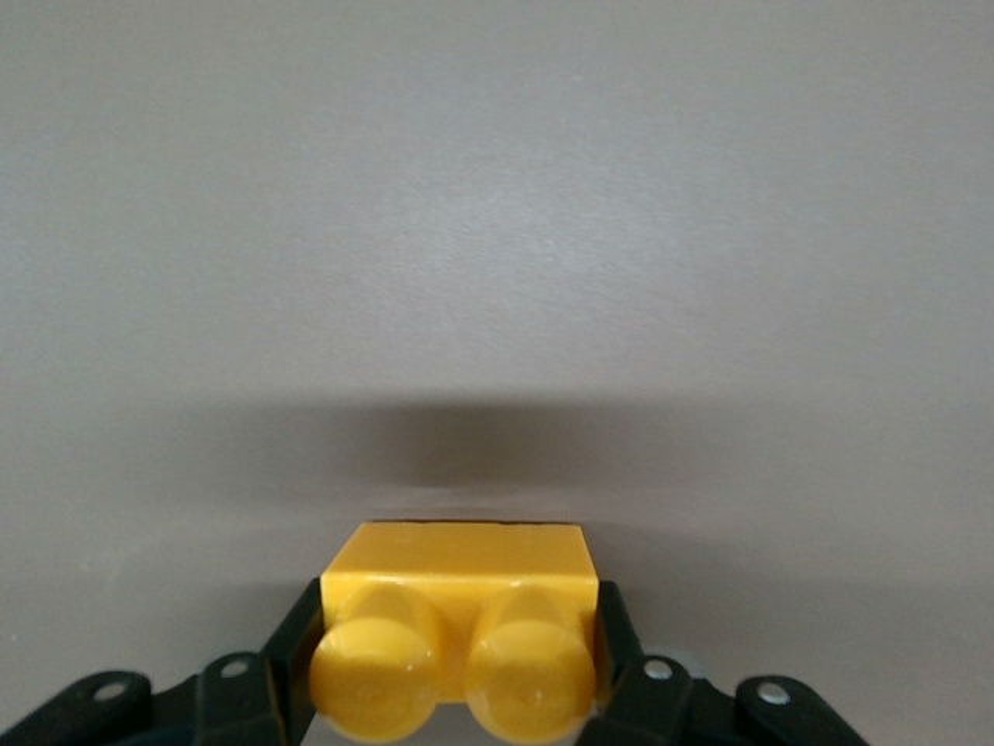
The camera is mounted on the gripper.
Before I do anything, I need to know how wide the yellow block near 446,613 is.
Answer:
5.9cm.
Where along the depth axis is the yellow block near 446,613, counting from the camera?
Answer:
13.8cm.
